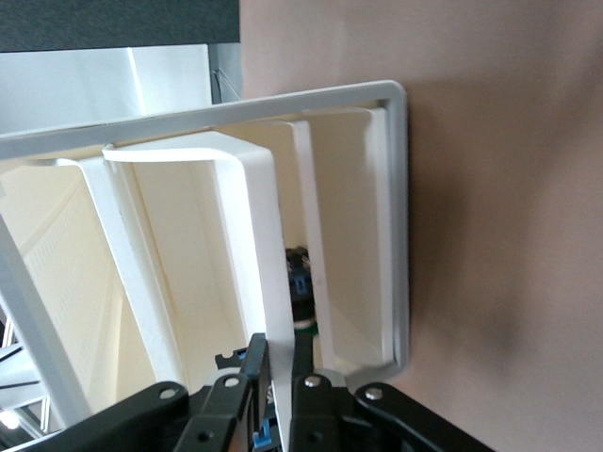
(1) depth of pixel (279, 171)
Solution: about 296 mm
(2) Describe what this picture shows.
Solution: A black robotic gripper reaches toward the white shelves of what looks like an open refrigerator door, seen sideways, with a small dark object sitting in one of the shelves.
(3) I'd like to know which is nearer the camera: the point seen at (300, 282) or pixel (125, 382).
Solution: the point seen at (300, 282)
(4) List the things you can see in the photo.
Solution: A white refrigerator-style door with shelves, a small dark object on one of them, black gripper fingers with metal screws, and a plain pinkish-beige surface.
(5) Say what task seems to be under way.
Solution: The gripper seems to be reaching into the shelves of an open door, perhaps to pick up or place the small dark object, or to move the door.
(6) If I'm looking through this camera, how far away is pixel (372, 407)?
Solution: about 106 mm
